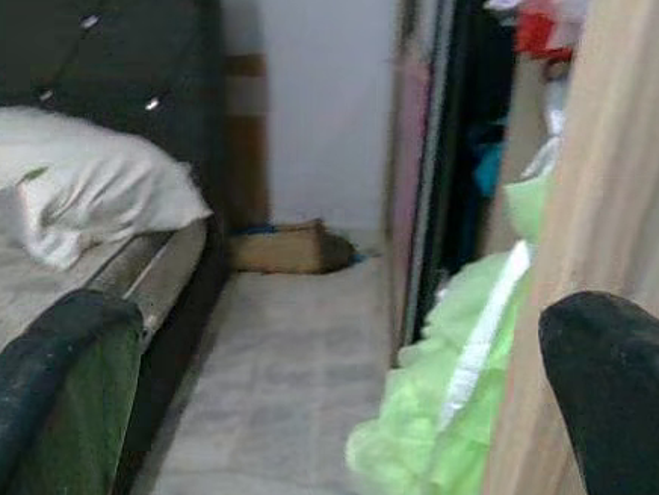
- the spot at (118, 326) or the spot at (29, 262) farther away: spot at (29, 262)
- the spot at (638, 370) or the spot at (34, 249) farther away: spot at (34, 249)
- the spot at (446, 124) or the spot at (632, 179) farther away: spot at (446, 124)
- measured depth of the spot at (431, 153) (cm): 98.7
- distance from the spot at (446, 124) to the spot at (638, 370) (cm): 91.9
